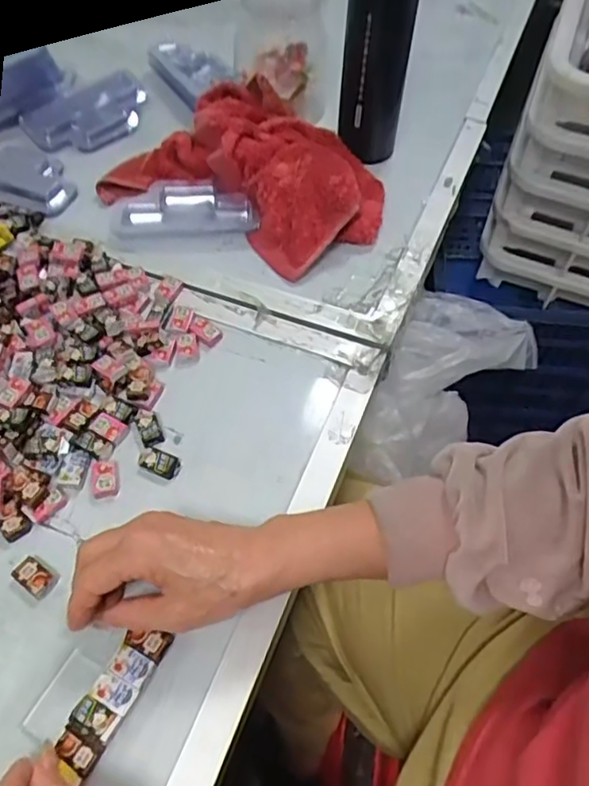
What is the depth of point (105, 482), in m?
0.441
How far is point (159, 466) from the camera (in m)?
0.449
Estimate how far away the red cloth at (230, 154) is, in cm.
60.5
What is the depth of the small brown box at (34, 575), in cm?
40.4
